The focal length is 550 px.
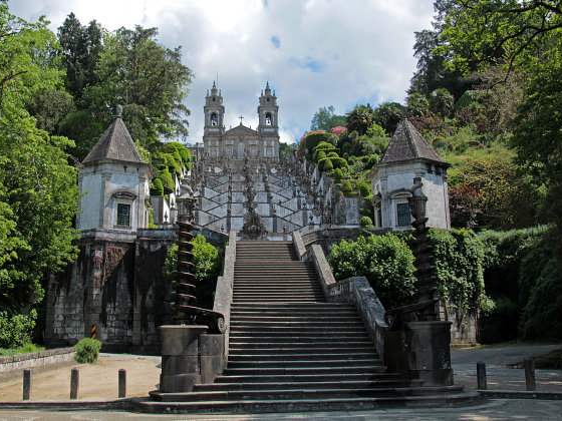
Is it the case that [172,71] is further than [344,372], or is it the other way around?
[172,71]

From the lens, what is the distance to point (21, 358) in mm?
17679

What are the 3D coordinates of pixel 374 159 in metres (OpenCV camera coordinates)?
(9.13, -4.94, 54.14)

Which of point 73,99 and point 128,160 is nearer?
point 128,160

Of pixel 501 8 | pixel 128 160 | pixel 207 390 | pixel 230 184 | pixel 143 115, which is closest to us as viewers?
pixel 207 390

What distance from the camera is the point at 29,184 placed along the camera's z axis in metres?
21.8

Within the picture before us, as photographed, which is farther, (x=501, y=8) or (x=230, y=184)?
(x=230, y=184)

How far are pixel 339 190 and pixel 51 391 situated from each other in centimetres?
3570

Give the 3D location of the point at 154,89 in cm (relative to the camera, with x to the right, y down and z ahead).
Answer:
(-889, -846, 3863)

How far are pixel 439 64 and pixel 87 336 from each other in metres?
55.9

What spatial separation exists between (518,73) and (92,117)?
28205 mm

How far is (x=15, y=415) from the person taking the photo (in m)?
10.9

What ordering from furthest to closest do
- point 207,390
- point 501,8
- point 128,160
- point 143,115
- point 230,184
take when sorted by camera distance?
point 230,184 → point 143,115 → point 128,160 → point 501,8 → point 207,390

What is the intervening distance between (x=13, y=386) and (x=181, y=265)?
7123mm

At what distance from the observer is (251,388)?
11.9 metres

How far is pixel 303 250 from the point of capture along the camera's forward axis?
23912 mm

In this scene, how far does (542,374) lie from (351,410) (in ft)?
26.8

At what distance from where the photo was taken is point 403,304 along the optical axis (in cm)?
2143

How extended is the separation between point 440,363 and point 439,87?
189 feet

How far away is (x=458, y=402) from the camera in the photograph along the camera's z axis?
11380 millimetres

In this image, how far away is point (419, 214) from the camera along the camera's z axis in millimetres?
13729

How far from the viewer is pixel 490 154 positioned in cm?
3864

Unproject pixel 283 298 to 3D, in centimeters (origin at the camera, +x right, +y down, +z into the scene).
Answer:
(8, 289, 1825)
